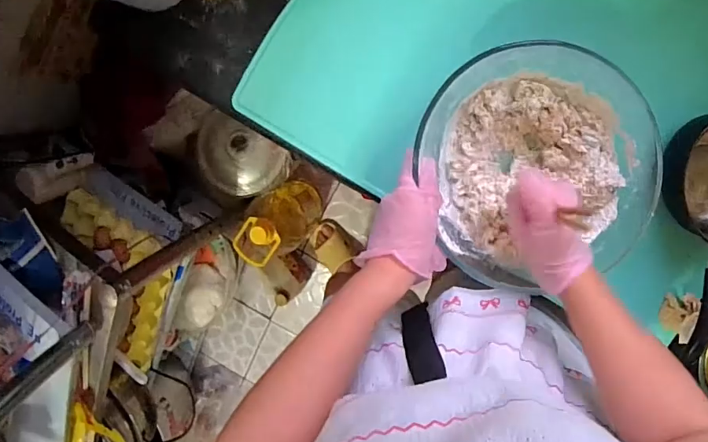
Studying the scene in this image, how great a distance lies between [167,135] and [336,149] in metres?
0.648

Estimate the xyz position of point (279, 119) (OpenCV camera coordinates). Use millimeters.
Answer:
(-98, -126, 603)

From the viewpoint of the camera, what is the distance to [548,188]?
0.397m

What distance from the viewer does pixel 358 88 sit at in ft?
1.938

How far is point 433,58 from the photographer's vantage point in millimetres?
578

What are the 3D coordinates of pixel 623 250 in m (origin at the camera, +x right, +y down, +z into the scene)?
(0.300, 0.033, 0.483)

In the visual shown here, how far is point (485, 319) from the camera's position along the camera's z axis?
465 mm

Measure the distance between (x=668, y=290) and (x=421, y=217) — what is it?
402 millimetres

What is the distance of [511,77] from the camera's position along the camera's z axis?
1.670 feet

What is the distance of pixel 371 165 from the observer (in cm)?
61.9

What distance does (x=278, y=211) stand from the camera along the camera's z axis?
4.545ft

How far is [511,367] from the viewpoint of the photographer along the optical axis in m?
0.413

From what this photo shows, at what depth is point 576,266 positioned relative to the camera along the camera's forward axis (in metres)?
0.411

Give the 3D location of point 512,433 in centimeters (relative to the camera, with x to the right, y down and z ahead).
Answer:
(8.8, 12.7, 25.5)

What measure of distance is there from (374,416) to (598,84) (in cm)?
41.4
